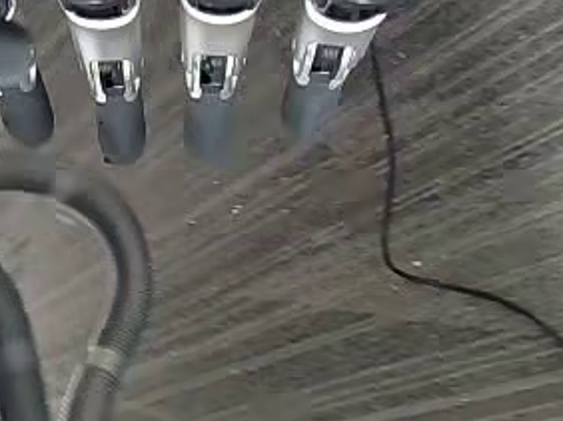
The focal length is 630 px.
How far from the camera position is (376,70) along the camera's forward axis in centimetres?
64.3

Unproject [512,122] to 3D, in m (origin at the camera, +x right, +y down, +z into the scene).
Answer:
(0.199, -0.077, 0.617)

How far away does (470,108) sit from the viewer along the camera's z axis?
62.6 centimetres

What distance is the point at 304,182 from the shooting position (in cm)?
70.4

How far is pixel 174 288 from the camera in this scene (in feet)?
2.669

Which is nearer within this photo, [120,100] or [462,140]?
[120,100]

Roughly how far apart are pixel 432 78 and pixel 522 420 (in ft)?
1.174

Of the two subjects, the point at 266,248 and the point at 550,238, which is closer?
the point at 550,238

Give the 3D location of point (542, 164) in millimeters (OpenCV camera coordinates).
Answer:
(225, -39, 619)

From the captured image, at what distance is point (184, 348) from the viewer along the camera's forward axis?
0.835 m

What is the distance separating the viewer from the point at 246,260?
761 millimetres

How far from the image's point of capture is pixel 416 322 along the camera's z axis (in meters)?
0.706

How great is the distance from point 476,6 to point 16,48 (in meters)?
0.586

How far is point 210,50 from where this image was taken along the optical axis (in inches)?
6.52

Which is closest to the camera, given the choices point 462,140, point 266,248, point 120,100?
point 120,100

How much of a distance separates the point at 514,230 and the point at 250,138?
10.86 inches

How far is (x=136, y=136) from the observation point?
18.2cm

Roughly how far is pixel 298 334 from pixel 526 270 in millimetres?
252

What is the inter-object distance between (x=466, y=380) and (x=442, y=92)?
299mm

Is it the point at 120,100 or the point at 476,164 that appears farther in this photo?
the point at 476,164

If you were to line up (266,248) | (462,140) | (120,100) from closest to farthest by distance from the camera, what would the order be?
(120,100)
(462,140)
(266,248)

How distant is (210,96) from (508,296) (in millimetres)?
548

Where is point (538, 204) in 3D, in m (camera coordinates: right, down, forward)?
(0.227, -0.004, 0.631)
